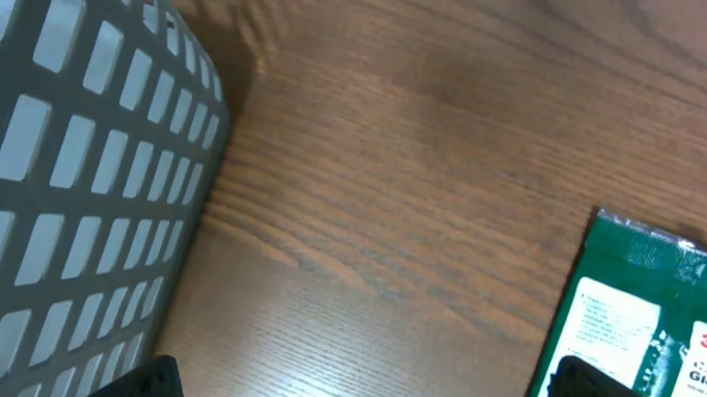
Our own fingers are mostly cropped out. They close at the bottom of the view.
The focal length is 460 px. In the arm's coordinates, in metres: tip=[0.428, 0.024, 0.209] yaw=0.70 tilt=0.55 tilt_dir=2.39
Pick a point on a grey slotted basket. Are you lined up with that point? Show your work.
Grey slotted basket: at (72, 118)
Where the gripper would land: (384, 296)
Error right in the picture ≈ -0.104 m
Error up in the picture ≈ 0.072 m
Picture right, in the arm's axes = (cos(yaw), sin(yaw)) = (cos(0.70), sin(0.70)) = (0.765, 0.644)
Picture up, in the arm's axes = (-sin(yaw), cos(yaw)) = (-0.644, 0.765)
Move = error right * picture right + error up * picture up = -0.104 * (0.765, 0.644) + 0.072 * (-0.644, 0.765) = (-0.126, -0.012) m
New position = tip + move = (0.428, 0.024) + (-0.126, -0.012) = (0.302, 0.012) m
Length of the move = sqrt((-0.126)^2 + (-0.012)^2) = 0.127 m
Lined up (within 0.02 m)? 0.127 >= 0.02, so no
